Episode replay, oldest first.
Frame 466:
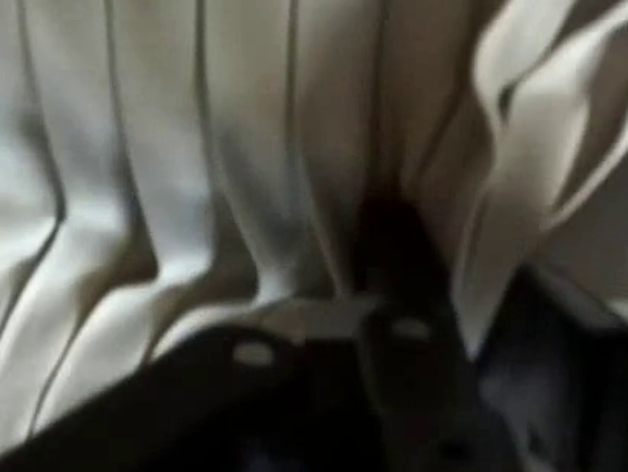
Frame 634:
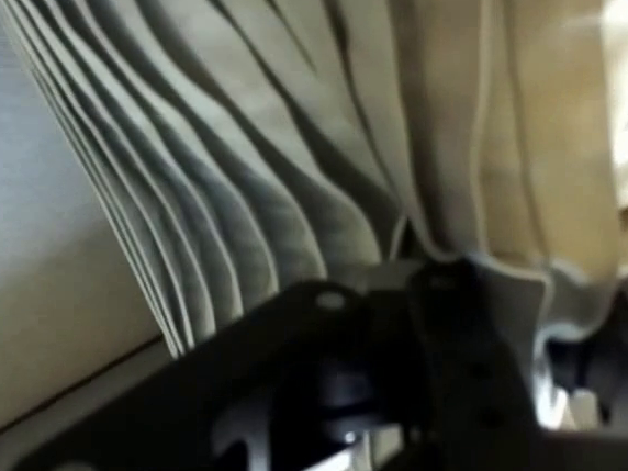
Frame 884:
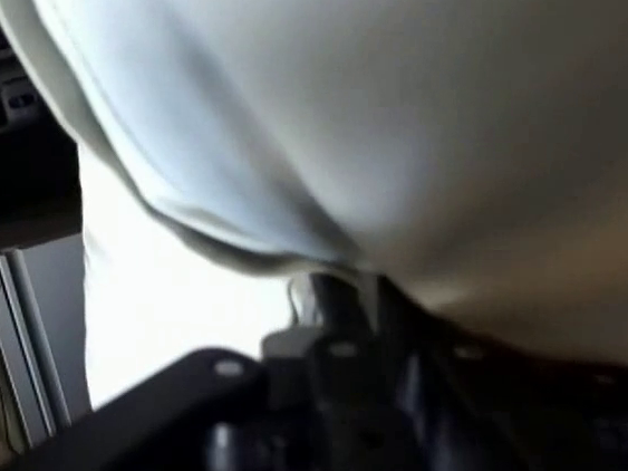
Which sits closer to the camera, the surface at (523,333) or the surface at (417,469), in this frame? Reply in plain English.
That's the surface at (417,469).
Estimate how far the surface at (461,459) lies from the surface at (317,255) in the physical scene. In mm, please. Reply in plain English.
I get 54 mm.
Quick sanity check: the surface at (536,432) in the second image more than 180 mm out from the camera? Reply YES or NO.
NO.
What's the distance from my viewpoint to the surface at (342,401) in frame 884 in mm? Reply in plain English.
About 109 mm.
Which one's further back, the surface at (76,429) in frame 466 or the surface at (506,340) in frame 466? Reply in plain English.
The surface at (506,340) in frame 466 is deeper.
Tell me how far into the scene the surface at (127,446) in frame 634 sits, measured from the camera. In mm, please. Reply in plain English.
The depth is 91 mm.
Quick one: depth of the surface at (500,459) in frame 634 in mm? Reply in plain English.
It's roughly 83 mm from the lens.
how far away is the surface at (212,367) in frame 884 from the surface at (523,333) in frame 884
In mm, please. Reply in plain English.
Around 56 mm, point to point.
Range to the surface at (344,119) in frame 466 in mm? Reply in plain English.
Maybe 164 mm.
